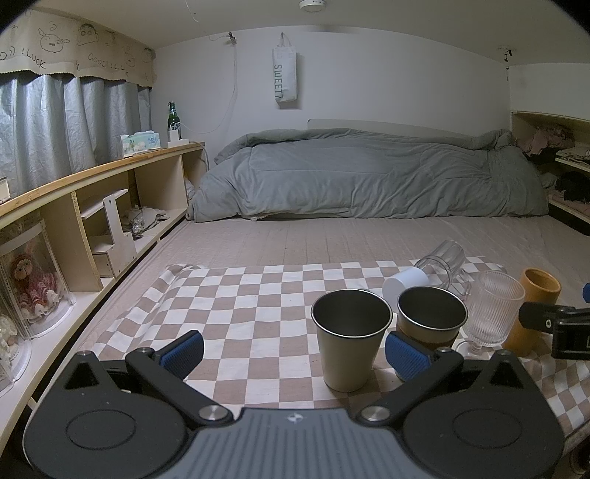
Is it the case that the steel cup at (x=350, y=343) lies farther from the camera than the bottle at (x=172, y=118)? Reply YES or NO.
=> NO
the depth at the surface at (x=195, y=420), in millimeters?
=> The depth is 58 millimeters.
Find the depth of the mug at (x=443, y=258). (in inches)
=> About 18.1 inches from the camera.
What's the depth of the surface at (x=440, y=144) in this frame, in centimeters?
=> Close to 124.4 centimeters.
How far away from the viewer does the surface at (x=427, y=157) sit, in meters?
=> Around 1.197 meters.
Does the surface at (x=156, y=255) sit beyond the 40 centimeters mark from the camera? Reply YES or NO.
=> YES
